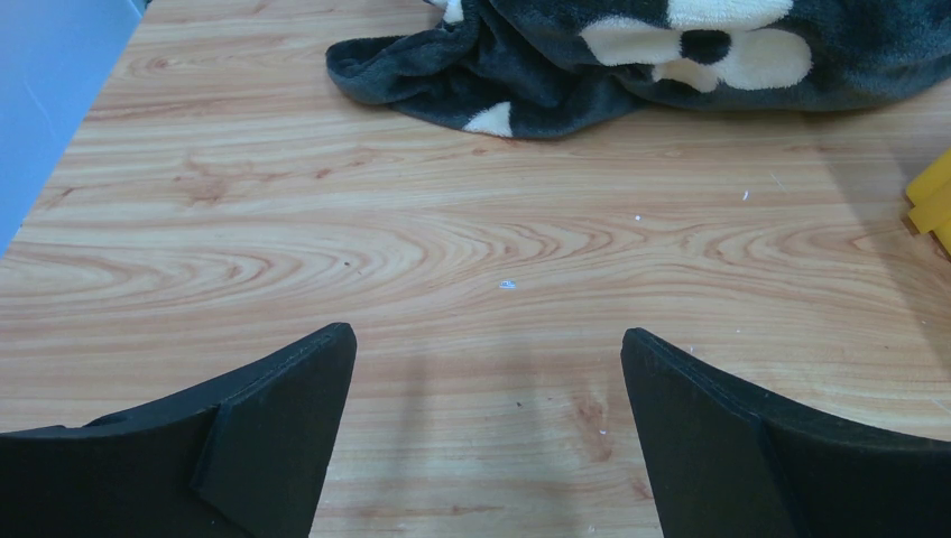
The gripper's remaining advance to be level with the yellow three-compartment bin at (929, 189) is 11.6 cm.
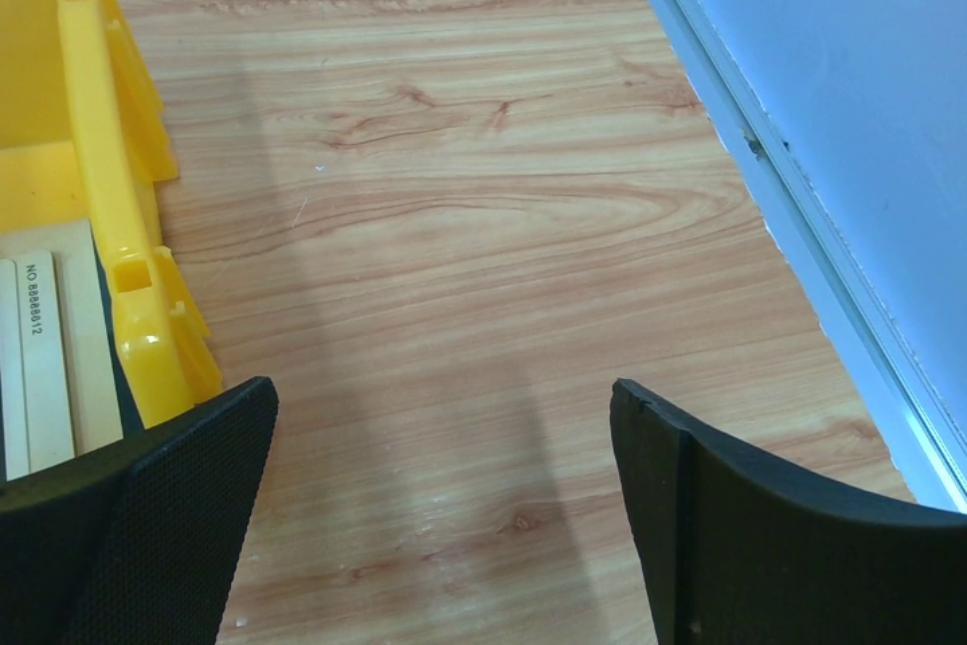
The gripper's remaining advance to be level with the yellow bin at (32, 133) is 10.6 cm.
